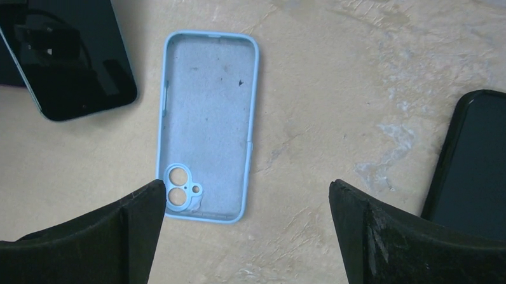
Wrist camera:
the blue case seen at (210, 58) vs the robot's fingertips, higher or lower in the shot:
Higher.
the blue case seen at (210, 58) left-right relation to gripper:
Left.
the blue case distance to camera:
22 cm.
